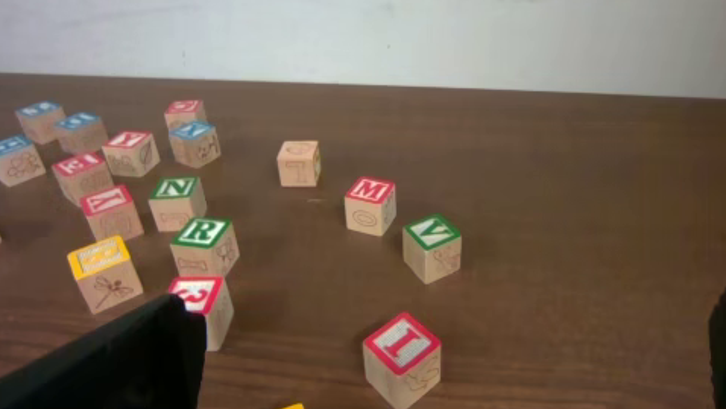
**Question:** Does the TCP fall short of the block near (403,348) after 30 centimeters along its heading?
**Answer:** no

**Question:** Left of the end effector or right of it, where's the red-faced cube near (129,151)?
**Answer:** Left for the red-faced cube near (129,151).

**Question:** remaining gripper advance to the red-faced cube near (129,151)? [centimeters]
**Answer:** 31.2 centimeters from the fingertips.

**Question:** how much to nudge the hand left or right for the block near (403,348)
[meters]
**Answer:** 0.015 meters left to line up with the block near (403,348).

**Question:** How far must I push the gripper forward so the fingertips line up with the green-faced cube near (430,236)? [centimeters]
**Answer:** Something like 20.6 centimeters.

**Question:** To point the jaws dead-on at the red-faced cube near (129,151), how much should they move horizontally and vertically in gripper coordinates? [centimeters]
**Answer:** The alignment correction needed for the red-faced cube near (129,151) in the gripper's own frame is 26.5 centimeters left and 11.1 centimeters down.

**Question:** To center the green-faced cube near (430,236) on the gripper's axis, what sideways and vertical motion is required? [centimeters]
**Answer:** The in-plane displacement from the gripper axis to the green-faced cube near (430,236) amounts to 0.2 centimeters left and 12.3 centimeters down.

